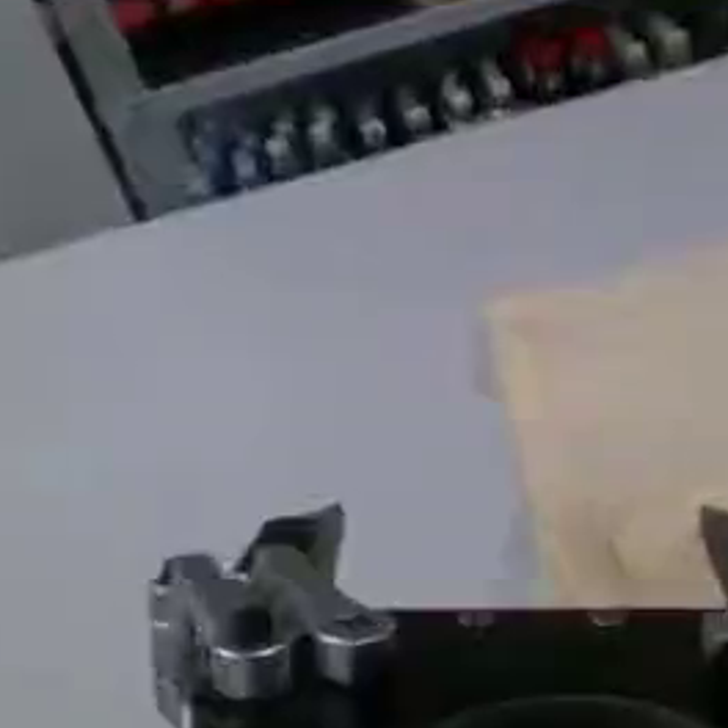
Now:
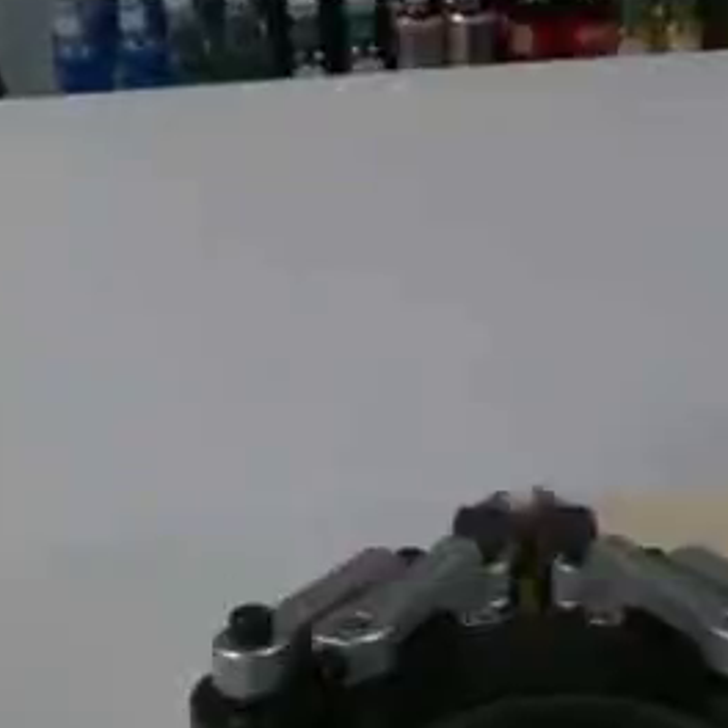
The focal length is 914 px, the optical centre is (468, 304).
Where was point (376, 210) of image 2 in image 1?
[431, 212]
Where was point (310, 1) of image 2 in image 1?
[377, 126]
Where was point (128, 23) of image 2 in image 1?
[242, 173]
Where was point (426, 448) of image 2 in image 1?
[467, 302]
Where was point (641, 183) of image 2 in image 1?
[586, 164]
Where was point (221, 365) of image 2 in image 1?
[357, 294]
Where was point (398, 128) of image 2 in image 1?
[439, 169]
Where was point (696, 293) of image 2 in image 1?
[614, 210]
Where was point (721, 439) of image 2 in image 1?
[620, 268]
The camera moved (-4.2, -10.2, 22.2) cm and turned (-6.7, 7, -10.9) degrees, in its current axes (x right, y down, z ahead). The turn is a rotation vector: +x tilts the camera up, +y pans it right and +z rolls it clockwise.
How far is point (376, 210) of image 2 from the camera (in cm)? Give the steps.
In image 1: (431, 212)
Lens distortion: small
Without the rotation = (431, 212) rotated by (6.7, -7, 10.9) degrees = (346, 85)
Parallax in y = 85 − 210 = -125 px
Pixels from centre = 85 − 304 = -219 px
Depth = (focal length × move down − pixels from centre × move ahead) ÷ parallax = (914 × (-10.2) − (-219) × 22.2) ÷ (-125) = (-9322.8 − (-4861.8)) ÷ (-125) = -4461 ÷ (-125) = 35.7 cm
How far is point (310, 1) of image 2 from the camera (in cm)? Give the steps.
In image 1: (377, 126)
Lens distortion: small
Without the rotation = (377, 126) rotated by (6.7, -7, 10.9) degrees = (306, -18)
Parallax in y = -18 − 1 = -19 px
Pixels from centre = -18 − 304 = -322 px
Depth = (focal length × move down − pixels from centre × move ahead) ÷ parallax = (914 × (-10.2) − (-322) × 22.2) ÷ (-19) = (-9322.8 − (-7148.4)) ÷ (-19) = -2174.4 ÷ (-19) = 114.4 cm
